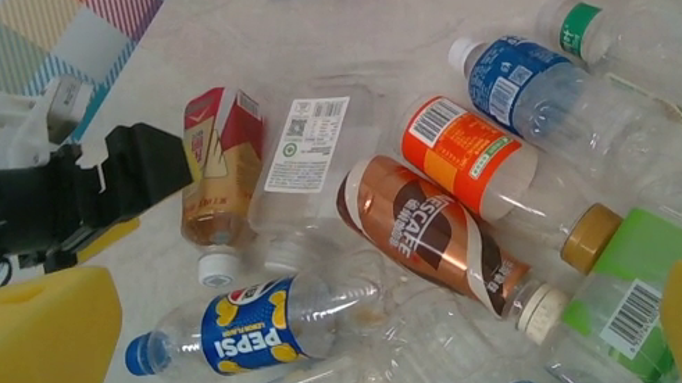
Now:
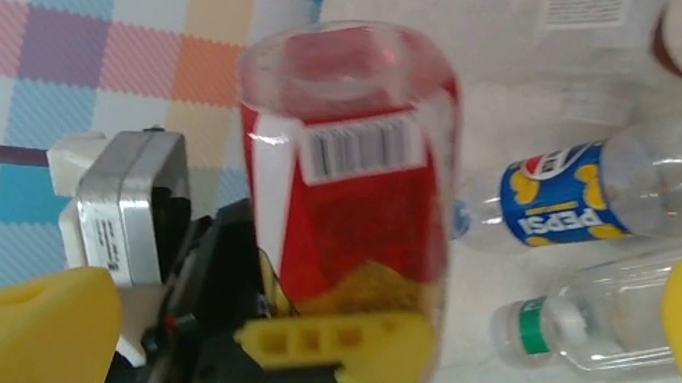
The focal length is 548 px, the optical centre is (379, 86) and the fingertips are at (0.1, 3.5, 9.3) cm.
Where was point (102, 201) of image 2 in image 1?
out of view
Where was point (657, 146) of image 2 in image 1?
[330, 276]
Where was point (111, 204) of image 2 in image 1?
out of view
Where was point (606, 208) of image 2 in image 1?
[286, 328]
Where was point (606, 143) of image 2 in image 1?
[296, 275]
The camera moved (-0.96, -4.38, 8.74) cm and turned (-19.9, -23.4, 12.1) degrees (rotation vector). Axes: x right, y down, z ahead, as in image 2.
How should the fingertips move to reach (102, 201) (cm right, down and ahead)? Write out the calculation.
In image 1: out of view, so can't triangulate
Depth by eye ~ 16.8 cm
Right of the camera = (x - centre x) * depth / focal length = (102 - 379) * 16.8 / 548 = -8.5 cm
Down from the camera = (y - centre y) * depth / focal length = (201 - 86) * 16.8 / 548 = 3.5 cm
From the fingertips = (right, down, depth) - fingertips = (-8.5, 3.5, 16.8) - (0.1, 3.5, 9.3) = (-8.6, 0.0, 7.5) cm
Between the fingers? no
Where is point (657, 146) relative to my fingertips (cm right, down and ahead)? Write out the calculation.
In image 1: (330, 276)
Lens distortion: small
With the camera's turn undone = (330, 276) rotated by (19.9, 23.4, -12.1) degrees = (579, 64)
Parallax in y = 64 - 146 = -82 px
Pixels from centre = 64 - 86 = -22 px
Depth = (focal length * move down - pixels from centre * move ahead) / parallax = (548 * (-4.38) - (-22) * 8.74) / (-82) = (-2400.24 - (-192.28)) / (-82) = -2207.96 / (-82) = 26.9 cm
Right of the camera = (x - centre x) * depth / focal length = (657 - 379) * 26.9 / 548 = 13.6 cm
Down from the camera = (y - centre y) * depth / focal length = (146 - 86) * 26.9 / 548 = 2.9 cm
From the fingertips = (right, down, depth) - fingertips = (13.6, 2.9, 26.9) - (0.1, 3.5, 9.3) = (13.5, -0.6, 17.6) cm
Between the fingers? no
